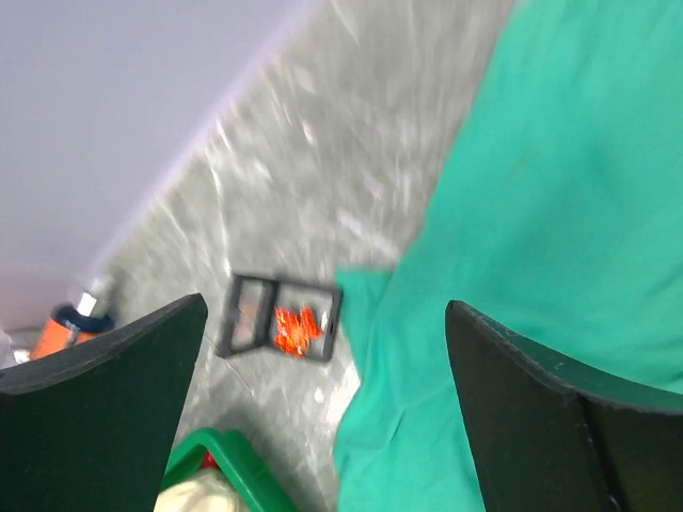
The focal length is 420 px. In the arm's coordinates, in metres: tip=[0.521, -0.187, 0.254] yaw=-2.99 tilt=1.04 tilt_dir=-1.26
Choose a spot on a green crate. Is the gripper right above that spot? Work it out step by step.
Green crate: at (250, 477)
Spot straight below the gripper: (400, 313)
Gap right in the image ≈ -0.122 m
Gap up in the image ≈ -0.136 m
Image right, in the arm's axes = (cos(yaw), sin(yaw)) = (cos(-2.99), sin(-2.99)) = (-0.989, -0.151)
Image up, in the arm's axes = (-sin(yaw), cos(yaw)) = (0.151, -0.989)
Move = gap right · image right + gap up · image up = -0.122 · (-0.989, -0.151) + (-0.136) · (0.151, -0.989) = (0.100, 0.153) m
Target = tip + move = (0.521, -0.187) + (0.100, 0.153) = (0.621, -0.034) m
Length of the move = √(0.100² + 0.153²) = 0.183 m
Lined up (within 0.02 m)? 0.183 ≥ 0.02, so no
